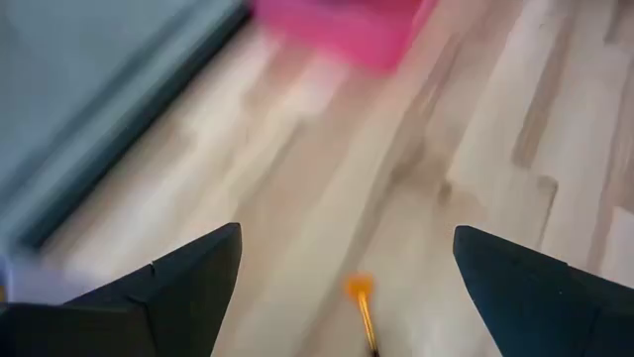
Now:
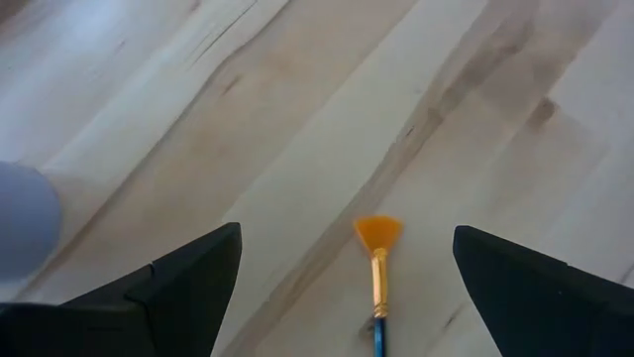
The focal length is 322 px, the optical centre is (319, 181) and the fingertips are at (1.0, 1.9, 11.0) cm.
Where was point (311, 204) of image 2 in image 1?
[312, 279]
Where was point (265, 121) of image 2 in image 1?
[276, 231]
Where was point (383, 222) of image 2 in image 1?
[362, 277]
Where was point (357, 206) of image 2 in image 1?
[342, 273]
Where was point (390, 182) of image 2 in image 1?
[361, 253]
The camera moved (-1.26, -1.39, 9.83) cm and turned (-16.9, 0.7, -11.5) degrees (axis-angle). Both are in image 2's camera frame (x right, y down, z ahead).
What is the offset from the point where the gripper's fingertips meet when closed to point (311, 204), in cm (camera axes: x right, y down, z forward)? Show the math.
Match in image 1: (312, 279)
Lens distortion: small
With the camera's turn undone = (312, 279) rotated by (16.9, -0.7, 11.5) degrees = (299, 178)
Shift in y = 178 - 204 = -26 px
Pixels from centre = 178 - 181 = -3 px
Depth = (focal length × move down - pixels from centre × move ahead) / shift = (322 × (-1.39) - (-3) × 9.83) / (-26) = (-447.58 - (-29.49)) / (-26) = -418.09 / (-26) = 16.1 cm
Right of the camera = (x - centre x) × depth / focal length = (311 - 319) × 16.1 / 322 = -0.4 cm
Down from the camera = (y - centre y) × depth / focal length = (204 - 181) × 16.1 / 322 = 1.2 cm
From the fingertips = (right, down, depth) - fingertips = (-0.4, 1.2, 16.1) - (1.0, 1.9, 11.0) = (-1.4, -0.7, 5.1) cm
Between the fingers? no
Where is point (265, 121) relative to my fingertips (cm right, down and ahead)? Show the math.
Match in image 1: (276, 231)
Lens distortion: small
With the camera's turn undone = (276, 231) rotated by (16.9, -0.7, 11.5) degrees = (272, 126)
Shift in x = 272 - 265 = 7 px, too small to triangulate
Depth by eye ≈ 17.0 cm
Right of the camera = (x - centre x) × depth / focal length = (265 - 319) × 17.0 / 322 = -2.9 cm
Down from the camera = (y - centre y) × depth / focal length = (121 - 181) × 17.0 / 322 = -3.2 cm
From the fingertips = (right, down, depth) - fingertips = (-2.9, -3.2, 17.0) - (1.0, 1.9, 11.0) = (-3.9, -5.1, 6.0) cm
Between the fingers? no
